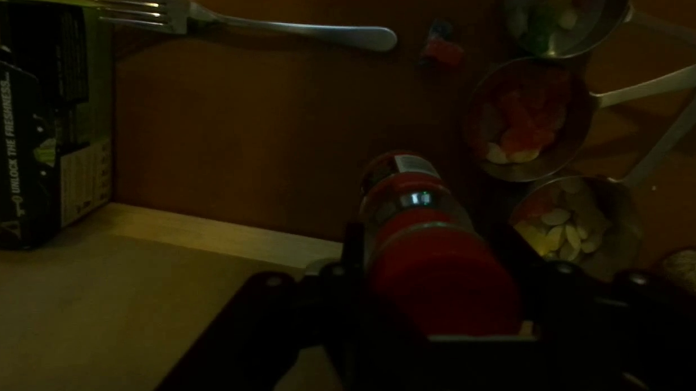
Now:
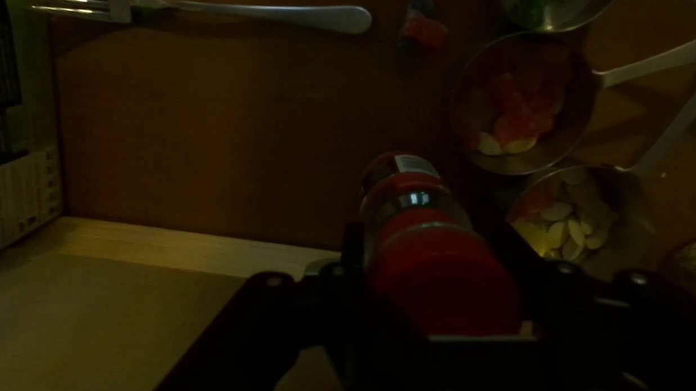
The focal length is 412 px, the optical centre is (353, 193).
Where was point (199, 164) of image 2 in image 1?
[235, 161]
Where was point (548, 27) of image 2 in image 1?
[552, 53]
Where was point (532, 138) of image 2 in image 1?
[536, 149]
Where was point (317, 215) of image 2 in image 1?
[338, 211]
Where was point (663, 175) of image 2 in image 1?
[653, 188]
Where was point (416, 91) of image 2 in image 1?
[433, 103]
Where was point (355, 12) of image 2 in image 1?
[382, 32]
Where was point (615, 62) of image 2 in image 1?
[612, 85]
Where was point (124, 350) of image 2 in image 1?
[174, 317]
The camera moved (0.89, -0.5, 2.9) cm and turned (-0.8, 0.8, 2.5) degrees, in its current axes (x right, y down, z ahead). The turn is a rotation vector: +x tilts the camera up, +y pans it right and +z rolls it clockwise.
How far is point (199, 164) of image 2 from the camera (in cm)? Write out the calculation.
Same point in image 1: (235, 161)
Lens distortion: small
Without the rotation = (235, 161) rotated by (0.8, -0.8, -2.5) degrees = (227, 160)
Parallax in x = 227 - 199 = 28 px
Pixels from centre = 227 - 353 = -126 px
Depth = (focal length · move right - pixels from centre · move ahead) / parallax = (412 · 0.89 - (-126) · 2.9) / 28 = (366.68 - (-365.4)) / 28 = 732.08 / 28 = 26.1 cm
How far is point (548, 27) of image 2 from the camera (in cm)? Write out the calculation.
Same point in image 1: (552, 53)
Lens distortion: small
Without the rotation = (552, 53) rotated by (0.8, -0.8, -2.5) degrees = (540, 39)
Parallax in y = 39 - 27 = 12 px
Pixels from centre = 39 - 193 = -154 px
Depth = (focal length · move down - pixels from centre · move ahead) / parallax = (412 · (-0.5) - (-154) · 2.9) / 12 = (-206 - (-446.6)) / 12 = 240.6 / 12 = 20.1 cm
